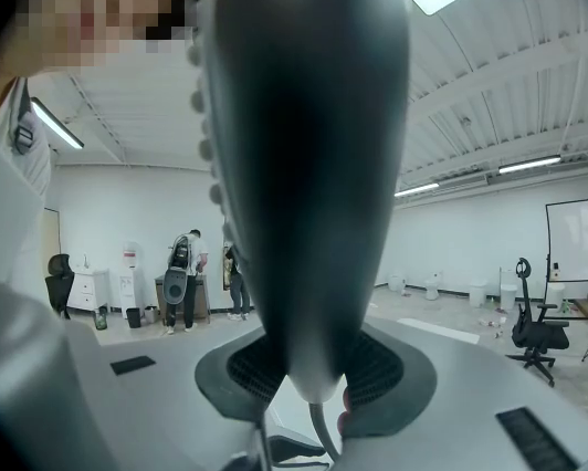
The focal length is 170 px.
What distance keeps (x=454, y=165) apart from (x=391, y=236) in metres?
3.114

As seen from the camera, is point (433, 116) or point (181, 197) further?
point (181, 197)

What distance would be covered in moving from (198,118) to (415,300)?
5433 millimetres

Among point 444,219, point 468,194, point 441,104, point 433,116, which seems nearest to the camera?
point 441,104

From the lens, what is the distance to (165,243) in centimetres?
275.1

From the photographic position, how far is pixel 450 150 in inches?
74.32

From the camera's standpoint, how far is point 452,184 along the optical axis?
2.646 m

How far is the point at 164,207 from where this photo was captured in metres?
2.761

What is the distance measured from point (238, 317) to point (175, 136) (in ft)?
10.566

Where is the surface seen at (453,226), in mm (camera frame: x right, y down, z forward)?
(3984, -220, 3077)

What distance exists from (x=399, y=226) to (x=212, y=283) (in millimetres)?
5250

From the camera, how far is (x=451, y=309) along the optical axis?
2.355 m

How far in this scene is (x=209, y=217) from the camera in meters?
3.116

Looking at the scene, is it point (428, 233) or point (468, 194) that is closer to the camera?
point (468, 194)

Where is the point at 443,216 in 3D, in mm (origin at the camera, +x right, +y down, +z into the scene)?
(3881, -496, 3316)

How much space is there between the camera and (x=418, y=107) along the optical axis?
122.3cm

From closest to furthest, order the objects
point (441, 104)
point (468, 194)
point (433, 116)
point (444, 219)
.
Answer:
1. point (441, 104)
2. point (433, 116)
3. point (468, 194)
4. point (444, 219)

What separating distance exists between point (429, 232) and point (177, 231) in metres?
5.952

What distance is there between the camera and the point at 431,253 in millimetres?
3621

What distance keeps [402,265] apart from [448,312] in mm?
2261

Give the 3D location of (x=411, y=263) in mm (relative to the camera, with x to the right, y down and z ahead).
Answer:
(3447, 861, 4160)

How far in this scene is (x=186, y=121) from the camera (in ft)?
6.127
